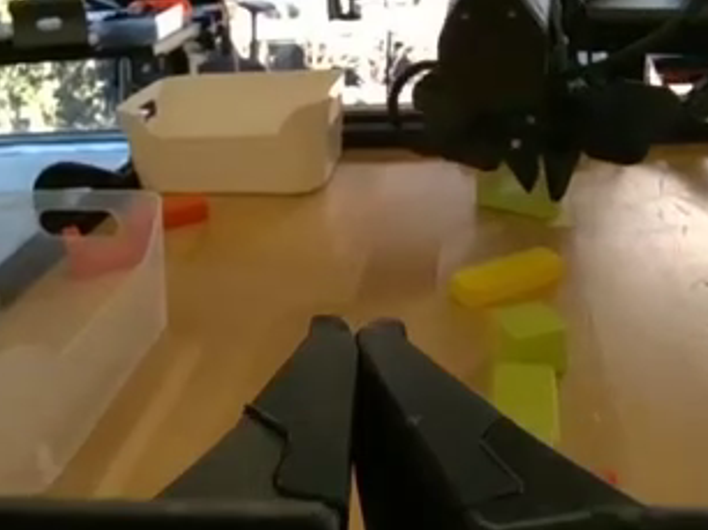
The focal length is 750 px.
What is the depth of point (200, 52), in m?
2.239
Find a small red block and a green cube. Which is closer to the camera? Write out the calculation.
Small red block: pixel (186, 207), depth ~ 63.7 cm
Green cube: pixel (531, 332), depth ~ 39.0 cm
Comparison: 39.0 < 63.7
Closer to the camera: green cube
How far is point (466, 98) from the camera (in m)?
0.458
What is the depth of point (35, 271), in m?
0.554
